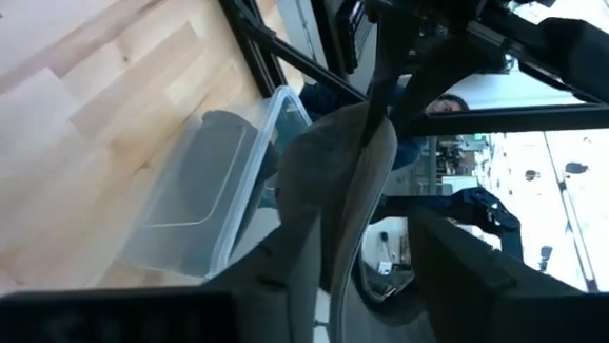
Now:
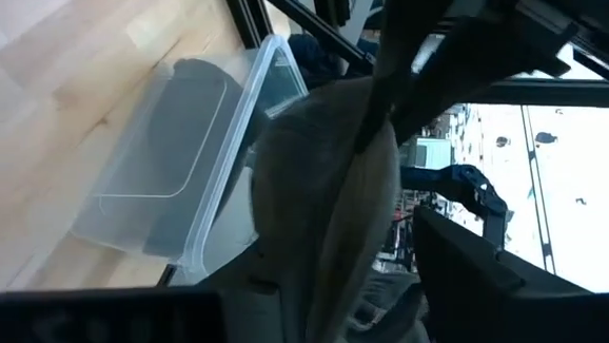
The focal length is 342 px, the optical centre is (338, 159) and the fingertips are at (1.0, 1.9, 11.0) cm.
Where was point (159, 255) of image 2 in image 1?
[191, 273]
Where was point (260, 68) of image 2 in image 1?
[273, 111]
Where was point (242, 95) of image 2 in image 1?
[258, 135]
